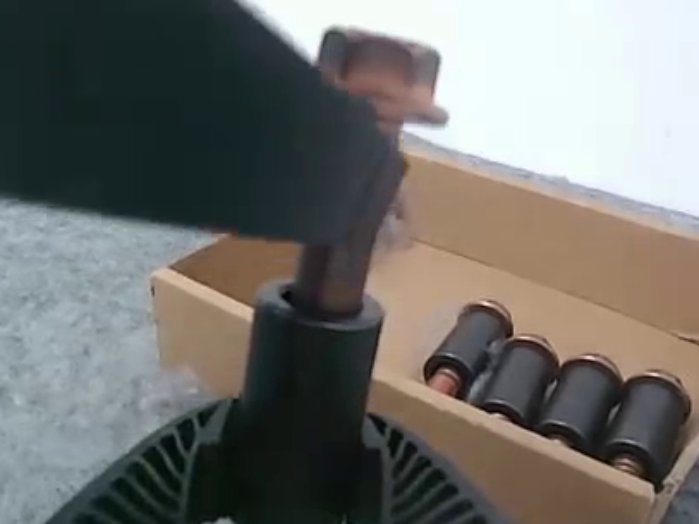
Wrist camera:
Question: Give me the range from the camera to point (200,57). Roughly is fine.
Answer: roughly 5 cm

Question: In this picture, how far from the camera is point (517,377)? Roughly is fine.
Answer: roughly 24 cm

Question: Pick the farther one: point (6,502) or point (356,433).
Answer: point (6,502)

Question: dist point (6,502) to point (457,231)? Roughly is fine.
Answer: roughly 21 cm

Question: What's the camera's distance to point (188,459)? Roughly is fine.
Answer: roughly 10 cm

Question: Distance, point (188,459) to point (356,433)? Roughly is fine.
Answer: roughly 2 cm

